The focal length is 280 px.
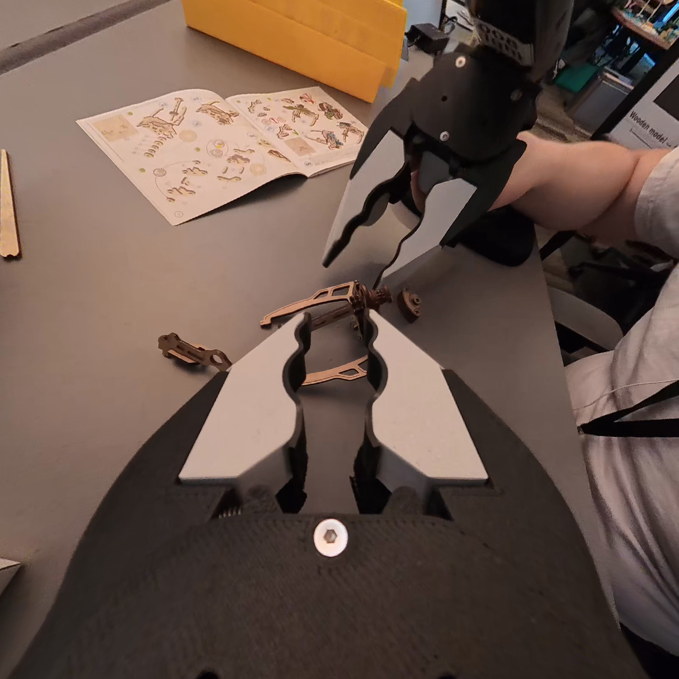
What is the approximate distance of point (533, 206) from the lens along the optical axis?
0.340 meters

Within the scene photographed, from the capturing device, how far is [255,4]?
34.8 cm

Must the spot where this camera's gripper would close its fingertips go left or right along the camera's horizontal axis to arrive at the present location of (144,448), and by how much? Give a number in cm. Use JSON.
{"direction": "left", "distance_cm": 4.7}

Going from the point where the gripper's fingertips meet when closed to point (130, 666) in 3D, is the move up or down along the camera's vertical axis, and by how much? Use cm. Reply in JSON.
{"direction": "down", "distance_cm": 5.8}

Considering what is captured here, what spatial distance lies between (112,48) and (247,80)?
0.460ft

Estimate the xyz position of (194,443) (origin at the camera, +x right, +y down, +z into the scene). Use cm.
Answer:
(-3.6, 2.6, 7.1)

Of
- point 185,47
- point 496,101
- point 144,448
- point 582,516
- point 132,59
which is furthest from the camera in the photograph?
point 185,47

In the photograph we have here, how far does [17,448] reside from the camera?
0.143 metres

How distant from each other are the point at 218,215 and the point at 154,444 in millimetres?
230

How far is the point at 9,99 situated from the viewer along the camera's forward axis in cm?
23.9

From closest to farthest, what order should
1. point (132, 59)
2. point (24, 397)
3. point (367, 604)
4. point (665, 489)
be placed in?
point (367, 604) → point (24, 397) → point (665, 489) → point (132, 59)

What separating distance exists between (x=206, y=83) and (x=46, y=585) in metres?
0.454

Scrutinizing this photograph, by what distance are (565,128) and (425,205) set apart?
4.107 meters

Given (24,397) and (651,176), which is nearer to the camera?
(24,397)

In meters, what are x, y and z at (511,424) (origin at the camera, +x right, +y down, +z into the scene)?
(0.143, 0.070, 0.236)

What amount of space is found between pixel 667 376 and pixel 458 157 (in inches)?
10.92

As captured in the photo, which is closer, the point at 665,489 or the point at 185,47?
the point at 665,489

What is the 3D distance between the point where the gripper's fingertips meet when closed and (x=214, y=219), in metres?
0.167

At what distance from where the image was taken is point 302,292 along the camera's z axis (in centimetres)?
23.6

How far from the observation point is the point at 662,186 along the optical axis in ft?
0.997

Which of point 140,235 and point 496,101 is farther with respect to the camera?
point 140,235

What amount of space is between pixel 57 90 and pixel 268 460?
0.399 meters

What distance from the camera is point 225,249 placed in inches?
9.17

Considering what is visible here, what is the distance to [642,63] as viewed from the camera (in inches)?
126.64

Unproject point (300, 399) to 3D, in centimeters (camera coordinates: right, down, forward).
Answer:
(-2.7, 4.1, 19.5)

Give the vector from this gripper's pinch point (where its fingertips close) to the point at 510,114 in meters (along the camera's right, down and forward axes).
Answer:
(0.104, -0.121, 0.019)

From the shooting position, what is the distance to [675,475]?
23.5cm
